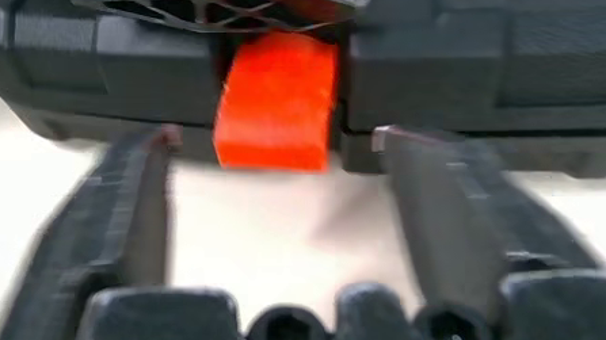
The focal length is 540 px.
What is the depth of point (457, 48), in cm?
13.3
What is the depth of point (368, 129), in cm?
15.5
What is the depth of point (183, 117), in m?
0.17
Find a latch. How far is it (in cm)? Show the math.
Location: (275, 100)
Opposite edges: (220, 97), (335, 106)
Apparent size = √((335 − 220)² + (106 − 97)²) = 115 px
Actual size ≈ 3.1 cm
Distance = focal length × actual size ÷ apparent size = 540 × 3.1 ÷ 115 = 14.6 cm
